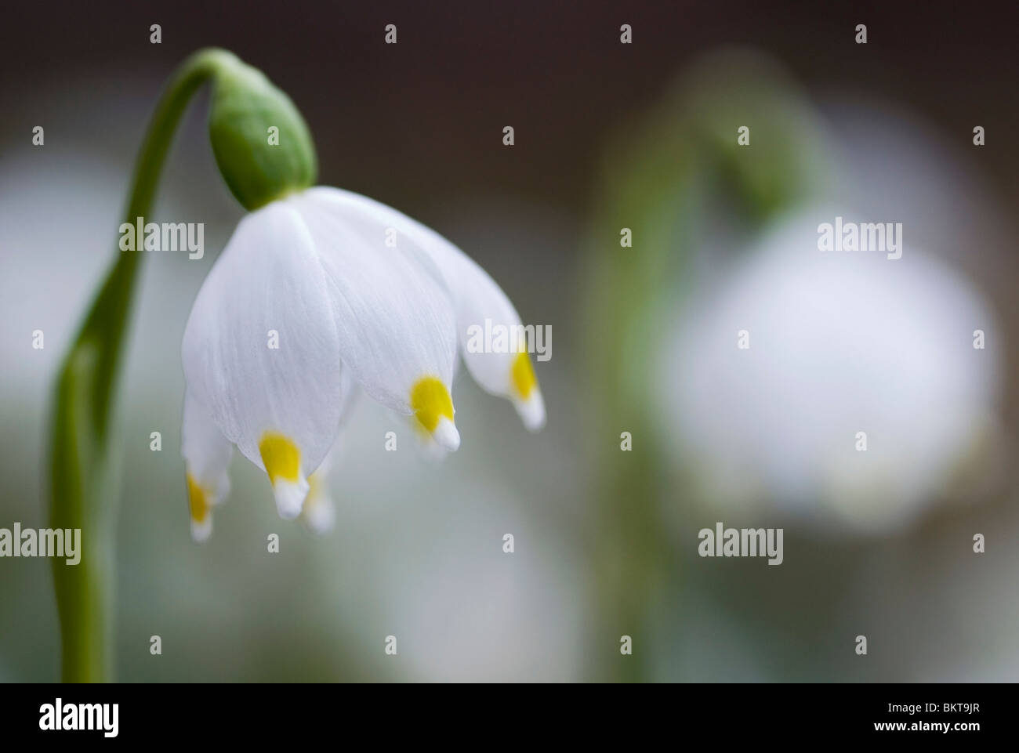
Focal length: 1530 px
Question: distance camera the white petal @ (268,352)
(in mm) Number only.
Answer: 98

Question: What's the camera's distance to the flower's bell shape @ (332,340) in mm? Number only.
Answer: 98

Question: how far away is pixel (458,324) from the camera in this shot
(in mm) Number only.
Answer: 103

Question: Guess how far pixel (346,263) is from the lens. (in mm) Number only.
Answer: 101

Question: Estimate how far from the lens pixel (103,332) is. (in mm) Number only.
Answer: 106

